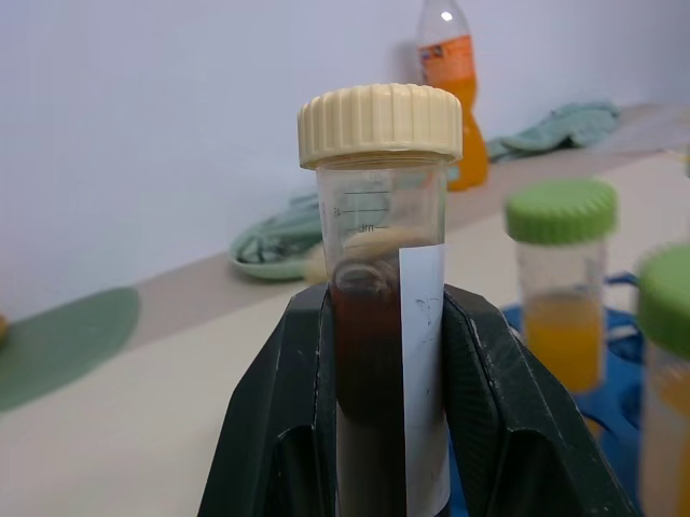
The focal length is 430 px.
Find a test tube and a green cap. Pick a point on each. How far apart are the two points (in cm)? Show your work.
Test tube: pixel (382, 144), depth ≈ 7.3 cm
Green cap: pixel (554, 212), depth ≈ 13.4 cm
Offset in the image plane ≈ 6.0 cm
Depth offset = 13.4 - 7.3 = 6.1 cm
Straight-line distance = √(offset in the image plane² + depth offset²) = √(6.0² + 6.1²) = 8.6 cm
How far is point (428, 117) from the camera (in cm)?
7.4
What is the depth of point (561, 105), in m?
0.689
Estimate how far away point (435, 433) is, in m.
0.083
